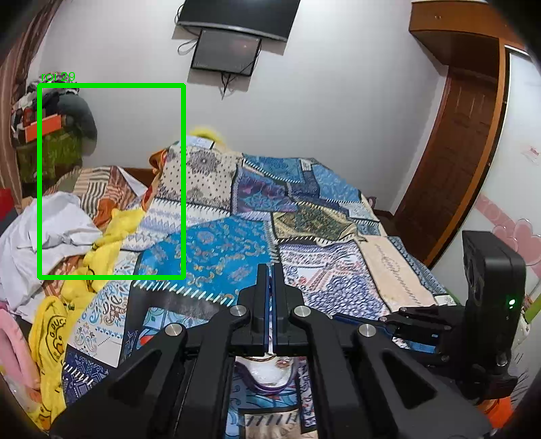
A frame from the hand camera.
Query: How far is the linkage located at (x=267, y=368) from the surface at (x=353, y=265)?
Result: 22.7 centimetres
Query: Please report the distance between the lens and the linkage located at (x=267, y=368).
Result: 17.8 centimetres
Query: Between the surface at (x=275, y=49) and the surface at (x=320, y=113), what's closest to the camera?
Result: the surface at (x=275, y=49)
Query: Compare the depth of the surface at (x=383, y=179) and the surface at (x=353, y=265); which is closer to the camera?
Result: the surface at (x=353, y=265)
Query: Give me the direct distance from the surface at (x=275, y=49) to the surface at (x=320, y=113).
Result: 58.8 centimetres
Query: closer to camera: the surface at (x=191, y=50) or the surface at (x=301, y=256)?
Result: the surface at (x=301, y=256)
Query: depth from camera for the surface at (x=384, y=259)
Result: 41.6 centimetres
